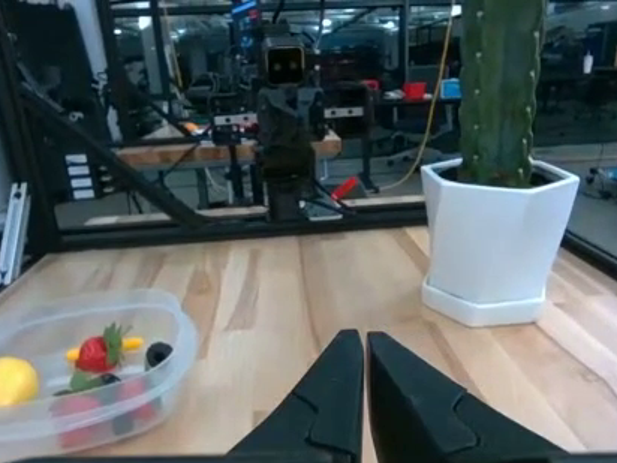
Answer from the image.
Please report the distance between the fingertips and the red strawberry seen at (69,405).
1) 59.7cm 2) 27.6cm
2
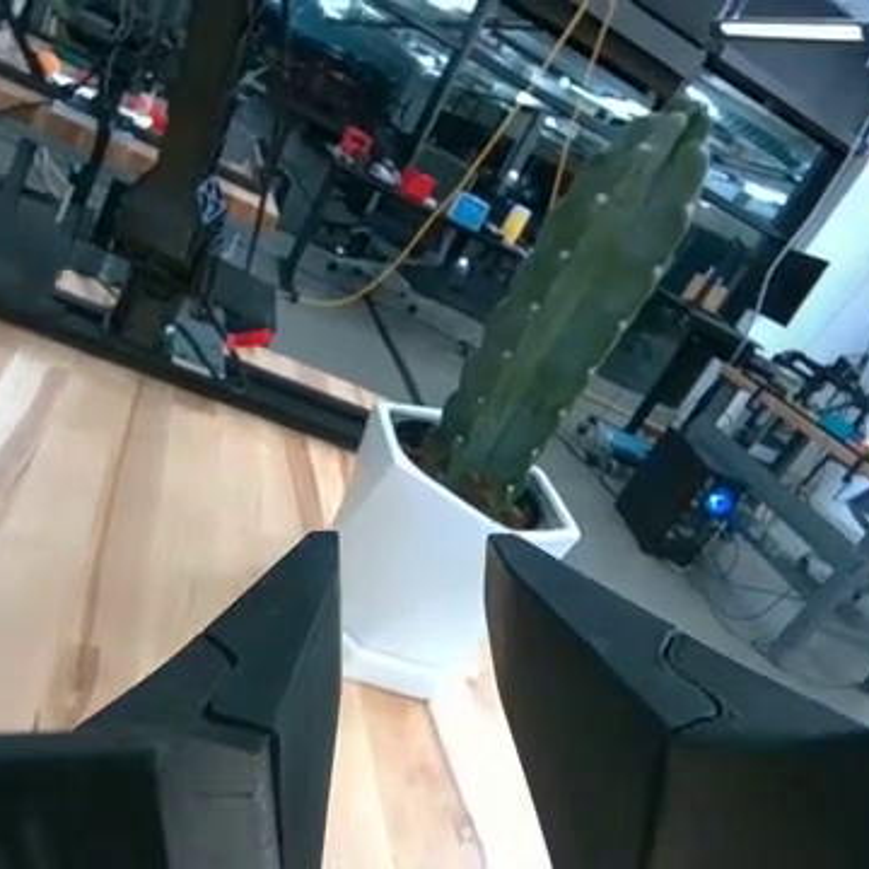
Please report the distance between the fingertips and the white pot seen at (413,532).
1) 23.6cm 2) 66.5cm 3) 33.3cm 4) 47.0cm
3
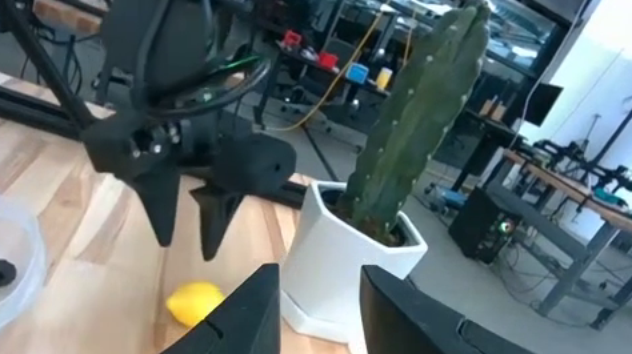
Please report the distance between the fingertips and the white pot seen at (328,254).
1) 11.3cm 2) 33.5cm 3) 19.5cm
2
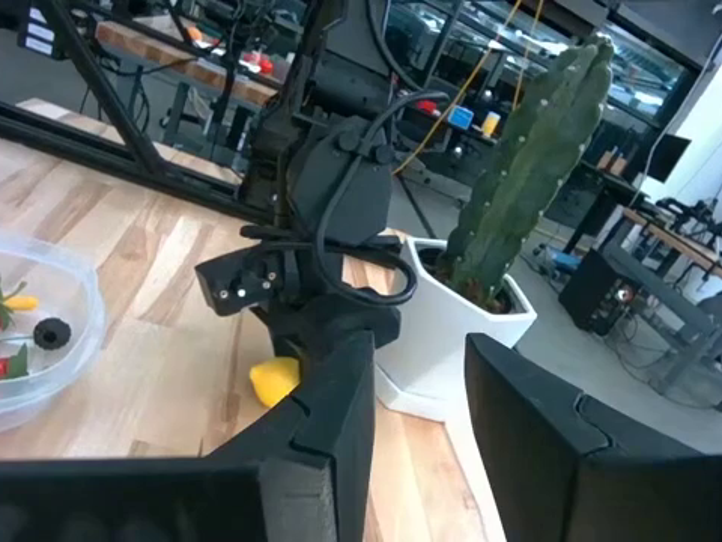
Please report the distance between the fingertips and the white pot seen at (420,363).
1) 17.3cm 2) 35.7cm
2
